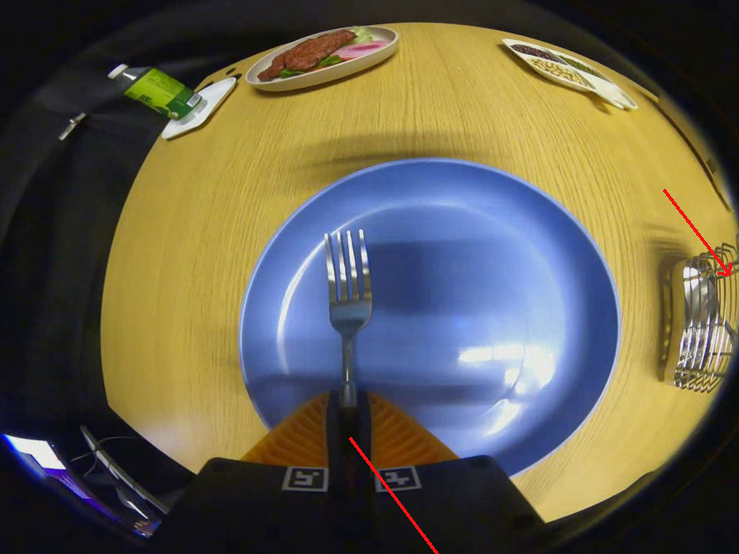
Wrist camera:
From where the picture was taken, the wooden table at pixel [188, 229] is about 23 centimetres away.
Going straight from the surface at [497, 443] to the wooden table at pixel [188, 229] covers 32 centimetres.
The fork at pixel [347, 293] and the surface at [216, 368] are 14 centimetres apart.
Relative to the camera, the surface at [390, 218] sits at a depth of 16 centimetres.
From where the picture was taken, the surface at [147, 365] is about 21 centimetres away.
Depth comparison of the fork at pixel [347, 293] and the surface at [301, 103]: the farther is the surface at [301, 103].
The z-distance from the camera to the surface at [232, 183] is 22 centimetres.
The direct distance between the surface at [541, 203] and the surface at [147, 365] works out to 38 centimetres.
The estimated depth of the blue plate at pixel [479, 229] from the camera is 15 centimetres.
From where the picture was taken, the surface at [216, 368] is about 18 centimetres away.
